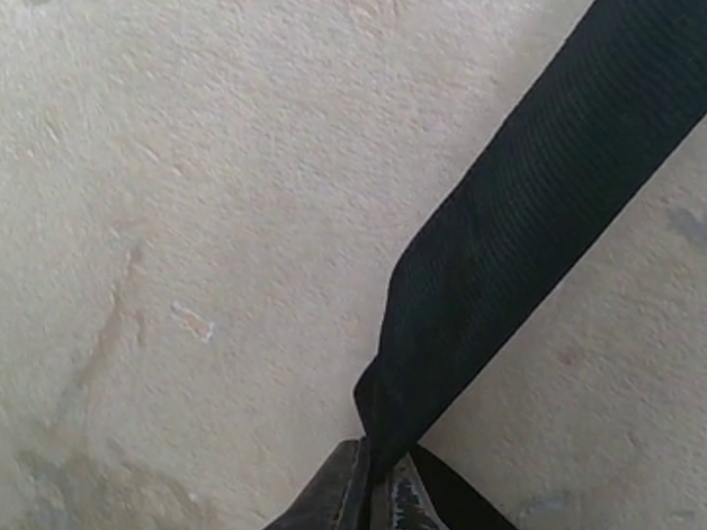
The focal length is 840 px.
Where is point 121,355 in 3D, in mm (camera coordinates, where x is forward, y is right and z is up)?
(171, -46, -18)

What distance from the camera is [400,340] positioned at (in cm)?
14.4

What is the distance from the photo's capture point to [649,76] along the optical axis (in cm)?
12.2

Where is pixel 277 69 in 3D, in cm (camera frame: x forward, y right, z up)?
(14.8, -1.3, 3.3)

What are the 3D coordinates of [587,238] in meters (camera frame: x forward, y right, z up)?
(0.131, 0.037, 0.004)

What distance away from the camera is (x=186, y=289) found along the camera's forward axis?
16.2cm

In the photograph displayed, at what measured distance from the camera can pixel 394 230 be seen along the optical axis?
144mm

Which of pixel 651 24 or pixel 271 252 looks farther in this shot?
pixel 271 252

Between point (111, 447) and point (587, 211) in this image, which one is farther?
point (111, 447)

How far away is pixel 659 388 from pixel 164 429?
3.78 inches

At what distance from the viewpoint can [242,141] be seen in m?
0.153

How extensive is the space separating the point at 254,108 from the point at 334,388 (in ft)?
0.170

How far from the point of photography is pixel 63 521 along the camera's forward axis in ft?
0.605

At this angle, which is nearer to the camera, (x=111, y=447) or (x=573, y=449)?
(x=573, y=449)

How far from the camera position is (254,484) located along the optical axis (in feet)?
0.536

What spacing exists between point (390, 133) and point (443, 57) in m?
0.015

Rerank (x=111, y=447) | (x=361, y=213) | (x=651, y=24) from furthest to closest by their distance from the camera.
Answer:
(x=111, y=447) > (x=361, y=213) > (x=651, y=24)

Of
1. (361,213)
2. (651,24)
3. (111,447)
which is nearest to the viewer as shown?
(651,24)

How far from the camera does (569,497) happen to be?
0.139 m

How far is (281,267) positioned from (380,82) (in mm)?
37

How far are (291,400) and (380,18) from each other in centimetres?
7.0

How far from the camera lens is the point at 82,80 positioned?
164 millimetres

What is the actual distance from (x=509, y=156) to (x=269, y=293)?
0.167 ft
